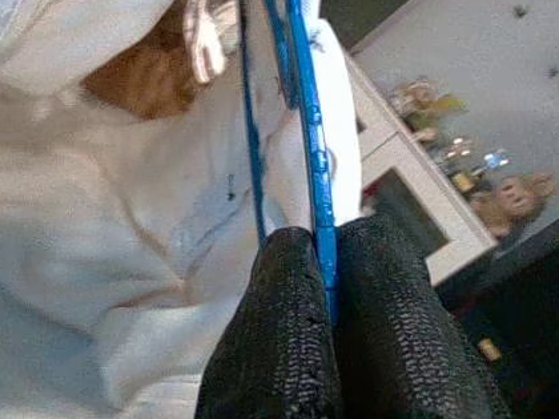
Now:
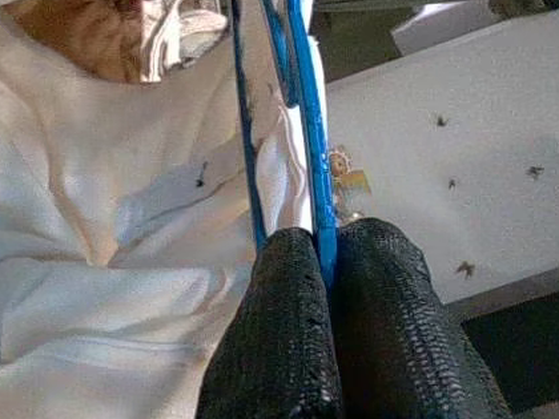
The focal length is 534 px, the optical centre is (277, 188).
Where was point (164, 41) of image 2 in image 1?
[204, 47]
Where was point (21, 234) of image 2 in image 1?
[105, 290]
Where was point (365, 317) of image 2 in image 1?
on the gripper
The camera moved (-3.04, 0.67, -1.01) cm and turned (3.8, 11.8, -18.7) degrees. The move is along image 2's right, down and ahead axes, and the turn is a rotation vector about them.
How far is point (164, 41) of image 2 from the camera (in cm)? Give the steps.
Same point in image 1: (204, 47)
Lens distortion: small
Corrected for the turn = (204, 47) rotated by (-3.8, -11.8, 18.7) degrees = (137, 44)
Parallax in x = 137 - 164 = -27 px
Pixels from centre = 137 - 277 = -140 px
Depth = (focal length * move right - pixels from centre * move ahead) / parallax = (534 * (-3.04) - (-140) * (-1.01)) / (-27) = (-1623.36 - 141.4) / (-27) = -1764.76 / (-27) = 65.4 cm
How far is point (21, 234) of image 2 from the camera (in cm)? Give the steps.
Same point in image 1: (105, 290)
Lens distortion: small
Corrected for the turn = (105, 290) rotated by (-3.8, -11.8, 18.7) degrees = (-62, 252)
Parallax in x = -62 - 21 = -83 px
Pixels from centre = -62 - 277 = -339 px
Depth = (focal length * move right - pixels from centre * move ahead) / parallax = (534 * (-3.04) - (-339) * (-1.01)) / (-83) = (-1623.36 - 342.39) / (-83) = -1965.75 / (-83) = 23.7 cm
